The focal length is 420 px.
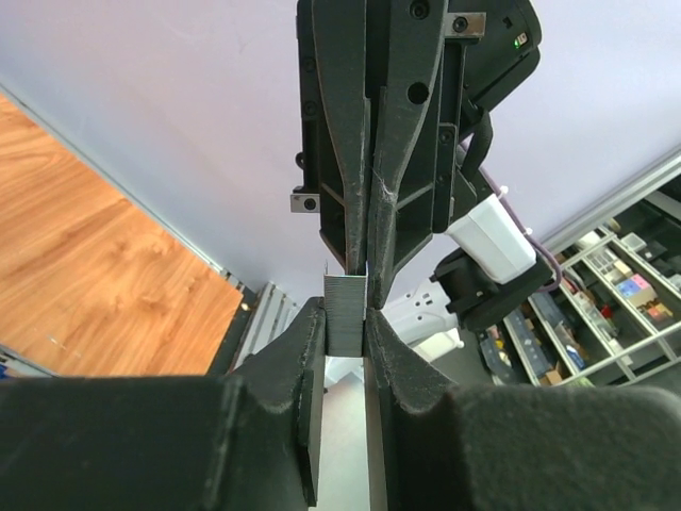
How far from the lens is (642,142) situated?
27.08 inches

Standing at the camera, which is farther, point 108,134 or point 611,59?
point 108,134

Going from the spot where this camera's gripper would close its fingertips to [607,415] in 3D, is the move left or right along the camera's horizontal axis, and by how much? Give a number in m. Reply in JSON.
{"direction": "right", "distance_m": 0.021}

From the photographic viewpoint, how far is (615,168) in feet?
2.337

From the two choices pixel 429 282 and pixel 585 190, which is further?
pixel 585 190

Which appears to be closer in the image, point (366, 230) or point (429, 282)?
point (366, 230)

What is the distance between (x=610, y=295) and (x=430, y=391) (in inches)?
217.02

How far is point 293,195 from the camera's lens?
0.205 m

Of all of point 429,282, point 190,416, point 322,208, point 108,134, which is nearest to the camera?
point 190,416

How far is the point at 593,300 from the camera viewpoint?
489.0cm

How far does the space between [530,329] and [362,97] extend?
527.2cm

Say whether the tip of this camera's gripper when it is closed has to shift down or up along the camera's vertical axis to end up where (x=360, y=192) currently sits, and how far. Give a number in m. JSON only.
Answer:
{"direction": "up", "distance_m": 0.041}

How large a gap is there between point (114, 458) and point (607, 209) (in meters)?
0.855

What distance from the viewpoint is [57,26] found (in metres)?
0.656

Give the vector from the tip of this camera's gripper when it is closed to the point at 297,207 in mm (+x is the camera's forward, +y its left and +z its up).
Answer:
(58, 24, 44)

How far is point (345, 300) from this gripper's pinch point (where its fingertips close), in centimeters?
2.1

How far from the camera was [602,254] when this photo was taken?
16.658ft

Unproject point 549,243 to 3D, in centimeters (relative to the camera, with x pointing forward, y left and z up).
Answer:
(77.8, -38.1, 3.0)

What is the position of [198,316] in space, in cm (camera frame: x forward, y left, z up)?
(65.4, 23.4, -9.1)

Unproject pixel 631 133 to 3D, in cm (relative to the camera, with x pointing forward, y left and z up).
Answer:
(68.1, -47.2, 20.8)

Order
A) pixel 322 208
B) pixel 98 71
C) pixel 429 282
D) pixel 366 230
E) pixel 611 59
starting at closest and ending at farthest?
pixel 366 230 < pixel 322 208 < pixel 429 282 < pixel 611 59 < pixel 98 71

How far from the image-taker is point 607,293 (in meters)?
4.756

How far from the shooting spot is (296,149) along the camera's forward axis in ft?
2.428

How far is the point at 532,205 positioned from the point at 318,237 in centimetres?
40.4

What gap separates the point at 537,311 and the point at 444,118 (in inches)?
211.72

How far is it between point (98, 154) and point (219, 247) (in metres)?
0.273

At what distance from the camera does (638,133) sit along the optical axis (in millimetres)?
681
